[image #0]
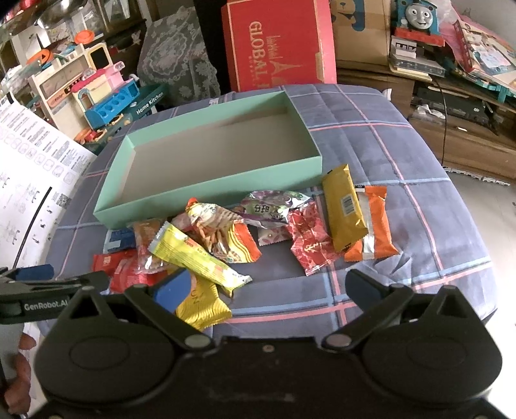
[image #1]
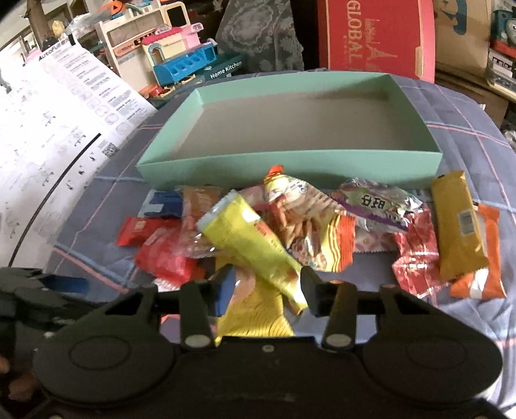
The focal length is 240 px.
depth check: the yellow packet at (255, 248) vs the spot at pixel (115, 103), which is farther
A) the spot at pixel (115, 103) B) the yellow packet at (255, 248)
A) the spot at pixel (115, 103)
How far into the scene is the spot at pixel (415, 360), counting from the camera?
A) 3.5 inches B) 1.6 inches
B) 1.6 inches
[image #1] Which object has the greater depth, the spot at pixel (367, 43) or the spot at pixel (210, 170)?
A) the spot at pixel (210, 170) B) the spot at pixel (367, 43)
B) the spot at pixel (367, 43)
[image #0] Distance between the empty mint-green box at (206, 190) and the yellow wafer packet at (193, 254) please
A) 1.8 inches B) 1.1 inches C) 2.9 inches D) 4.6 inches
D) 4.6 inches
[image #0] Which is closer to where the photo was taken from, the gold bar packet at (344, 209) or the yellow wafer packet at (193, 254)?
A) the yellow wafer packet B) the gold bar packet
A) the yellow wafer packet
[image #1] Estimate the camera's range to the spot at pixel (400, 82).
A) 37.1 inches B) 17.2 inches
B) 17.2 inches
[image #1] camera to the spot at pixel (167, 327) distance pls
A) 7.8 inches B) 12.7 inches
A) 7.8 inches
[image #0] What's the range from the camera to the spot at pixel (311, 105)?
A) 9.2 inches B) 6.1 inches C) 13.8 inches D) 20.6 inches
D) 20.6 inches
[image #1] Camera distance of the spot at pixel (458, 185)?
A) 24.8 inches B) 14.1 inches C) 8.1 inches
C) 8.1 inches
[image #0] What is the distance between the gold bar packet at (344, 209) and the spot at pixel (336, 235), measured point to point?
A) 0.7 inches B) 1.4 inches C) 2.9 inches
B) 1.4 inches
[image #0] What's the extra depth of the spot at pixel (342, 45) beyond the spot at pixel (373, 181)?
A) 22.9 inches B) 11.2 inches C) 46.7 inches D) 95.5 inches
B) 11.2 inches
